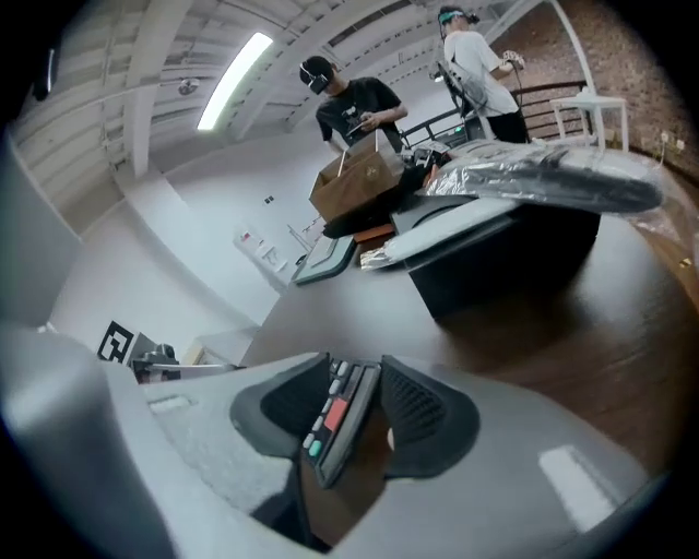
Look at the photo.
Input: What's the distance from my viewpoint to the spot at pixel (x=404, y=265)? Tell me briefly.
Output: Relative to the camera, the spot at pixel (x=404, y=265) sits at a depth of 0.27m.
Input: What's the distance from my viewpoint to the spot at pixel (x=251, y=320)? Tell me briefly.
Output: Relative to the camera, the spot at pixel (x=251, y=320) sits at a depth of 1.87m.
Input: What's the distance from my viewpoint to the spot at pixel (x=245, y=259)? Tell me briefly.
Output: Relative to the camera, the spot at pixel (x=245, y=259) sits at a depth of 2.01m.
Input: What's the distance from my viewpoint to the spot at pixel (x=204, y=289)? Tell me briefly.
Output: Relative to the camera, the spot at pixel (x=204, y=289) sits at a depth of 1.60m.
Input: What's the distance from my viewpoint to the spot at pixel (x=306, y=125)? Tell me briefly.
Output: Relative to the camera, the spot at pixel (x=306, y=125) sits at a depth of 3.53m.
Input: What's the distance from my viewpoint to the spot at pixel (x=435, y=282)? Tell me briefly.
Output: Relative to the camera, the spot at pixel (x=435, y=282) sits at a depth of 0.14m.
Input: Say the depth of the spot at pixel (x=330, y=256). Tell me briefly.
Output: Along the camera's viewing axis, the spot at pixel (x=330, y=256) is 0.50m out.
